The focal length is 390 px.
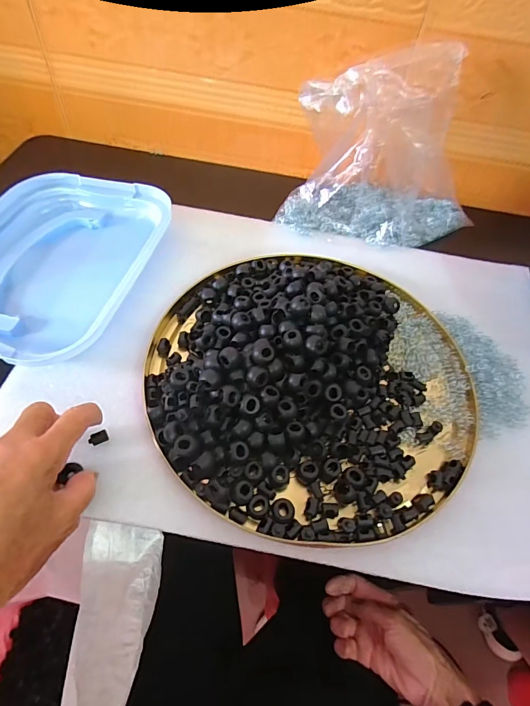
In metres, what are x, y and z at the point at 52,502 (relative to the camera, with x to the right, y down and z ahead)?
(-0.126, 0.089, 0.229)

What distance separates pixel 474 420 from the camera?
0.341m

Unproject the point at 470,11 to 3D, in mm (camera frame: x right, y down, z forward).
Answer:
(214, -355, 402)

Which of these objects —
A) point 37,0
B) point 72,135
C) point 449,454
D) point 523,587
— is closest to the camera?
point 523,587

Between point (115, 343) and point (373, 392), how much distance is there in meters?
0.245

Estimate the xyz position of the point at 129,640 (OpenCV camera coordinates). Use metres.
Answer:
(-0.129, 0.275, 0.369)

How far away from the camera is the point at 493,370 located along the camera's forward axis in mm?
368

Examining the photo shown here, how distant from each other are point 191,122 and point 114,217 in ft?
0.607

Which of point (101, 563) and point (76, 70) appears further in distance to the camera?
point (76, 70)

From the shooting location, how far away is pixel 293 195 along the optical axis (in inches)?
19.25

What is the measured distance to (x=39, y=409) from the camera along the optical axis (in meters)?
0.269

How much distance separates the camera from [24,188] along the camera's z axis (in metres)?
0.455

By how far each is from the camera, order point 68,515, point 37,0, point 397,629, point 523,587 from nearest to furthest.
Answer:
point 68,515, point 523,587, point 397,629, point 37,0

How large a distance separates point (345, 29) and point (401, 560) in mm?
530

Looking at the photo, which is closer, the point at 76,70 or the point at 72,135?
the point at 76,70

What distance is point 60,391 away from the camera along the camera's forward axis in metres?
0.337

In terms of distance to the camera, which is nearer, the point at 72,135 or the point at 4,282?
the point at 4,282

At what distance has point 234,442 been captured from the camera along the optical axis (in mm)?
296

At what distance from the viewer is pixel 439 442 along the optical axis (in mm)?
333

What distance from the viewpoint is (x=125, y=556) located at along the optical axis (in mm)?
423

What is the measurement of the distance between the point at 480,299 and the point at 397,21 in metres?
0.311

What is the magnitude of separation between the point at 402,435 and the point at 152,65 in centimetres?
52.2

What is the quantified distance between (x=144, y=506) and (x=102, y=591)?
185mm
